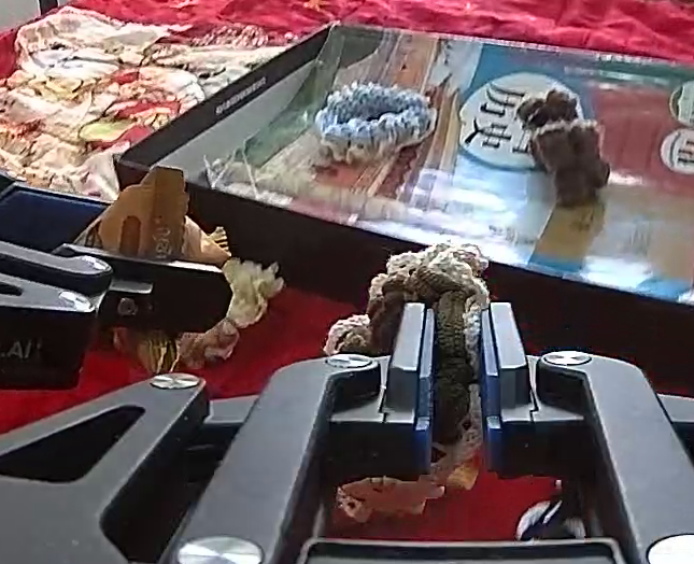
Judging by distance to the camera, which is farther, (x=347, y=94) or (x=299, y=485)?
(x=347, y=94)

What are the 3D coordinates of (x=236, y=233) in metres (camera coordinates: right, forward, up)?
(-0.049, 0.351, 0.021)

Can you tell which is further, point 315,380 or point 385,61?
point 385,61

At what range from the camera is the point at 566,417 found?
95mm

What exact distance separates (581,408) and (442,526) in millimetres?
164

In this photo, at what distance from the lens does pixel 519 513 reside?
0.249 m

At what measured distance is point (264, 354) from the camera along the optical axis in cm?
31.9

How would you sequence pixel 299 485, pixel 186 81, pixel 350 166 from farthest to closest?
pixel 186 81 → pixel 350 166 → pixel 299 485

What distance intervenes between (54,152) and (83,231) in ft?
0.899

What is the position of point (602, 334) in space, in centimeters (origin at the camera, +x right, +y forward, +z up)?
(9.2, 28.4, -2.1)

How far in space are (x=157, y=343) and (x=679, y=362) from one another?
18.2 centimetres

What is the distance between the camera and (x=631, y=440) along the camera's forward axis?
77 mm

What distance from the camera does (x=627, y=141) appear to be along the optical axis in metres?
0.410

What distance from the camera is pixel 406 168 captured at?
0.419 metres

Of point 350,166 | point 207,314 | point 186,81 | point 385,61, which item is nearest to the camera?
point 207,314

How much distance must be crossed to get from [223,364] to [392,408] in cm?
22.5

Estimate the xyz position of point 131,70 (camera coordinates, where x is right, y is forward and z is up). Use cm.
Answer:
(-16.4, 57.0, 15.2)

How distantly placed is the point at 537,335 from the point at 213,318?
135mm

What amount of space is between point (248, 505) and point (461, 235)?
306mm

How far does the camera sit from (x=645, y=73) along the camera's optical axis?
0.421m

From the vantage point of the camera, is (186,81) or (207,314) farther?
(186,81)

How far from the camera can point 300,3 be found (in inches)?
25.62

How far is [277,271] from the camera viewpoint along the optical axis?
349mm
